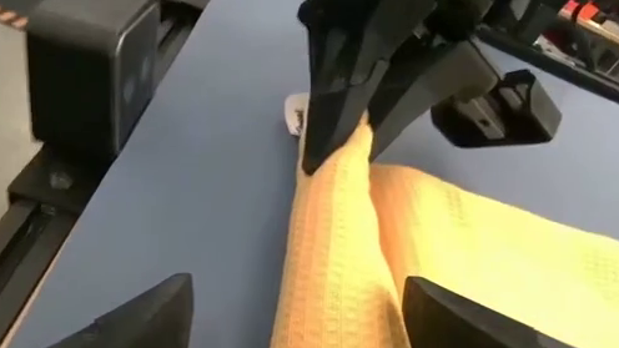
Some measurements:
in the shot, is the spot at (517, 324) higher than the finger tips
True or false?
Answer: false
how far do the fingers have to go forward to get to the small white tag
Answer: about 12 cm
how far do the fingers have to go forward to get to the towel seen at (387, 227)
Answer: about 6 cm
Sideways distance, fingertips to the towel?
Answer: right: 4 cm
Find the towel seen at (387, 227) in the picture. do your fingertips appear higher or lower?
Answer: lower
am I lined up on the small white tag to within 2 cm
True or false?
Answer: false
